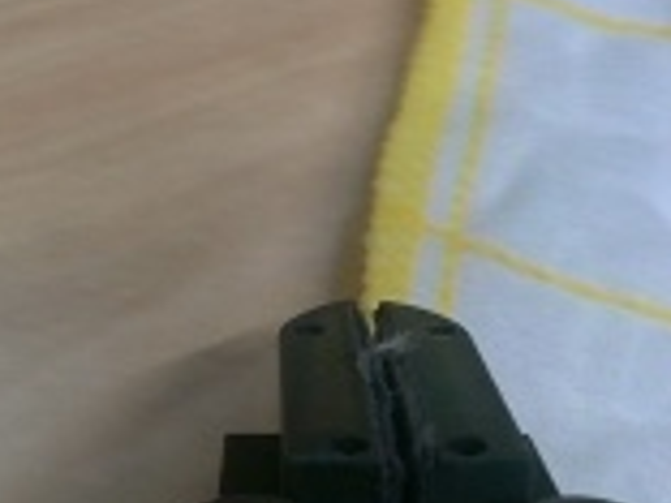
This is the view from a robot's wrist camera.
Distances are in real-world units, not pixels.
How distant is pixel (475, 83) from pixel (174, 479)?
3.0 in
Give the depth of pixel (277, 2) relative to the camera.
5.7 in.
Estimate depth: pixel (174, 479).
Roughly 4.2 in from the viewpoint.
Work out how far pixel (27, 354) is from the camera's viewpoint.
4.4 in from the camera.
From this vantage point, how far off is pixel (445, 281)?
Close to 5.0 in.
is pixel (384, 290) further away than 3 in from cam
Yes
Compute the depth of pixel (475, 83) in camera coordinates.
Roughly 5.7 in from the viewpoint.
At what distance from the camera does pixel (212, 165) appear?
Close to 5.1 in.
